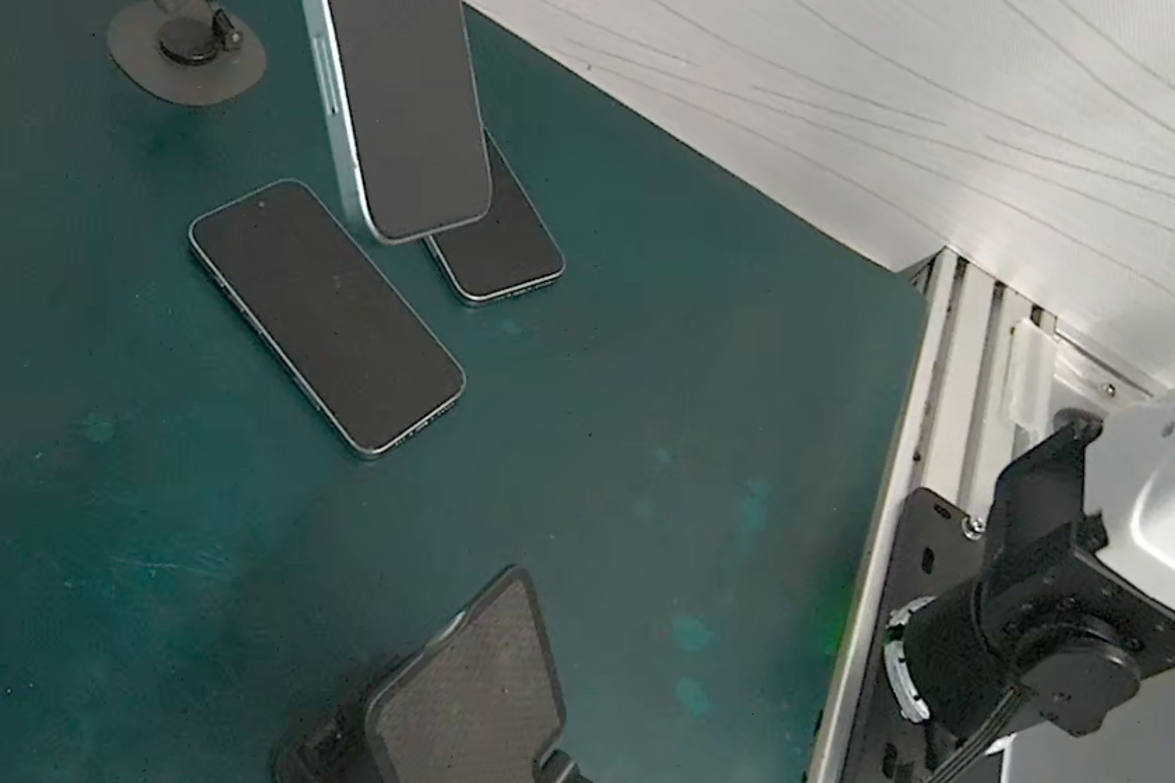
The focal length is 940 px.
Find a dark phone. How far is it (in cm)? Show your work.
Pixel: (282, 258)
Edges: (234, 203), (421, 425)
Span in the image = √((421 − 234)² + (425 − 203)²) = 290 px
Actual span ≈ 14.4 cm
Depth = focal length × actual span ÷ span in the image = 940 × 14.4 ÷ 290 = 46.7 cm
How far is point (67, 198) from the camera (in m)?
0.457
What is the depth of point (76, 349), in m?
0.415
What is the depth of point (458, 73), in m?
0.281
